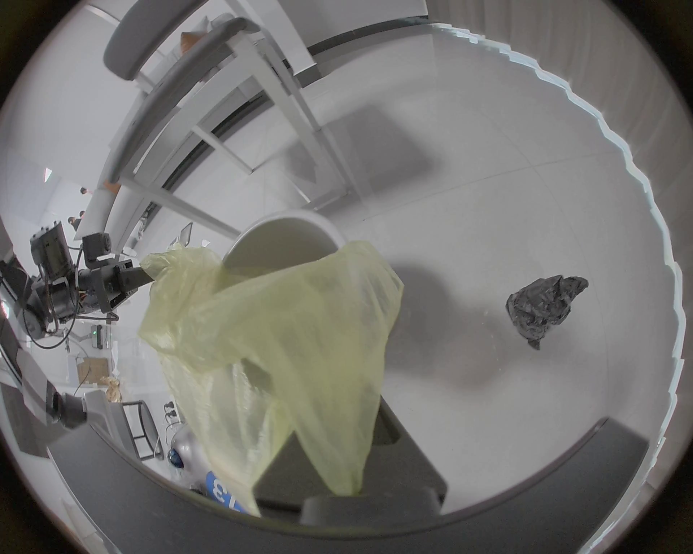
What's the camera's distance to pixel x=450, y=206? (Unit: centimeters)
37.7

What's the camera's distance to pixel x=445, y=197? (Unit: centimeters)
38.5

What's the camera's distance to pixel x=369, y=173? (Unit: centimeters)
46.9

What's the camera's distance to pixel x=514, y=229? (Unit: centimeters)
31.6

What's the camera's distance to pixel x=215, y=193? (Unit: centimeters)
76.9

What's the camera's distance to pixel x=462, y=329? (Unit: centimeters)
32.4

